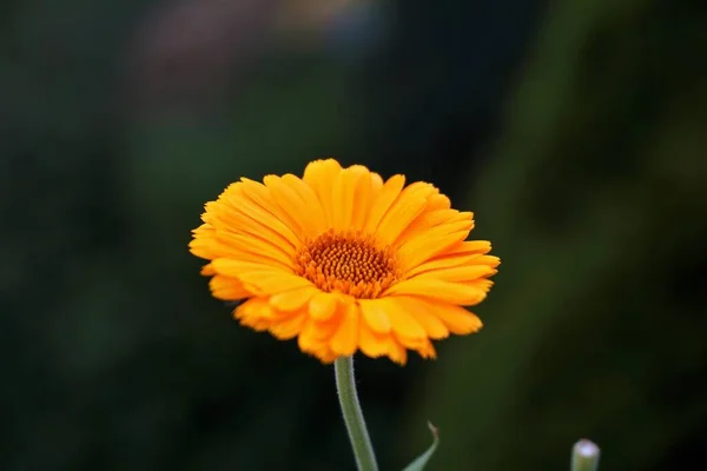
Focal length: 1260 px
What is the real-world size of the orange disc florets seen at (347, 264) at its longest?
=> 2.1 cm
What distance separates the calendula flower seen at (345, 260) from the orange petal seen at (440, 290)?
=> 3.7 cm
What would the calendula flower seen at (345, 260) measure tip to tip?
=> 6.0 cm
